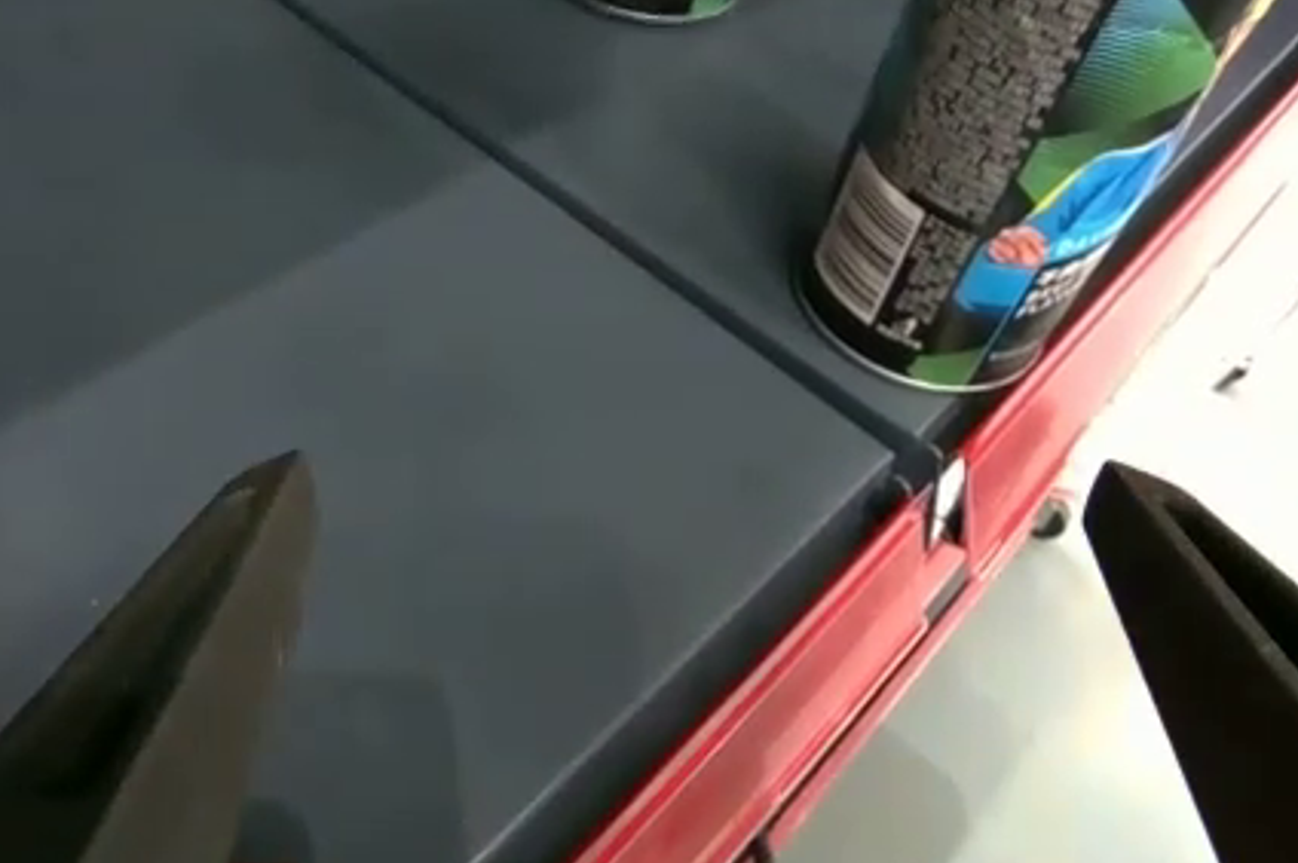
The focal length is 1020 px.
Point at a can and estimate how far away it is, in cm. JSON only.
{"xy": [1051, 62], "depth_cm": 18.4}
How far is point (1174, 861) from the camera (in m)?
1.158
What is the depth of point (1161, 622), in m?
0.115
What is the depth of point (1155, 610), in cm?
11.6
